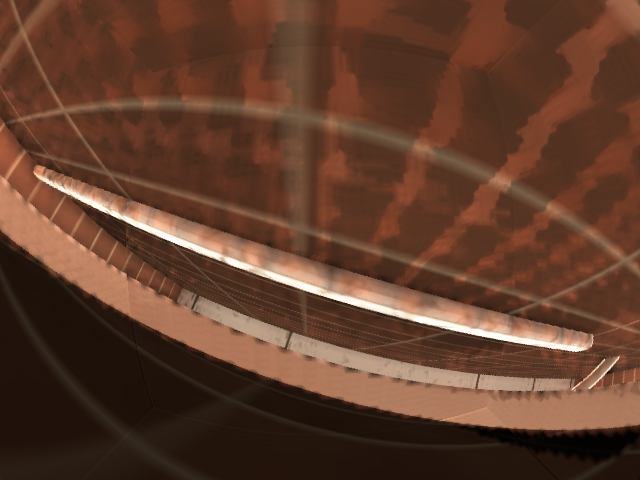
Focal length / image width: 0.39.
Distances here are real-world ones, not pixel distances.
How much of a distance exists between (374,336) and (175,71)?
538mm

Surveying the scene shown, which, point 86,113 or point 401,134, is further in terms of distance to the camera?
point 86,113

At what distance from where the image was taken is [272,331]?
1.05m

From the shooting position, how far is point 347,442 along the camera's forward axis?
0.10m

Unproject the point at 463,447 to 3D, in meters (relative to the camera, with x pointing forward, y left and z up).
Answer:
(0.101, -0.093, -0.135)

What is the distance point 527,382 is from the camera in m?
0.92

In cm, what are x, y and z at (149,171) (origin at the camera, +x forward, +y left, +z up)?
(16.0, 13.7, 5.5)

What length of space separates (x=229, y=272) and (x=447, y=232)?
32.8cm

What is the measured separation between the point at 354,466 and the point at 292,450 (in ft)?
0.09

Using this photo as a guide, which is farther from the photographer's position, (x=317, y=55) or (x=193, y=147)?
(x=193, y=147)

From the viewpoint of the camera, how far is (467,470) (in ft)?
0.21

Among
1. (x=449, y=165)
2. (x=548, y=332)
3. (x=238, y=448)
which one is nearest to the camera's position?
(x=238, y=448)

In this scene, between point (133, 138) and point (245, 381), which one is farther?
point (245, 381)

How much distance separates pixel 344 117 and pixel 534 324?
286 mm

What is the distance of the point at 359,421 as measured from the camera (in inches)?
6.11

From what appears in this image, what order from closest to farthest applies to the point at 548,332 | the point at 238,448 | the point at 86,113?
the point at 238,448, the point at 86,113, the point at 548,332

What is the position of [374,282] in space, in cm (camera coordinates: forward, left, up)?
(20.6, -4.7, -3.6)

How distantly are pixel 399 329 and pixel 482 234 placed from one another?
29.9 centimetres

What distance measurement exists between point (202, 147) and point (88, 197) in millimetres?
289

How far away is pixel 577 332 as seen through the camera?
18.0cm

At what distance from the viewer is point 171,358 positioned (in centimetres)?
14.6

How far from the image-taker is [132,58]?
69 mm

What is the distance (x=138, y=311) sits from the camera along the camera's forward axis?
19mm
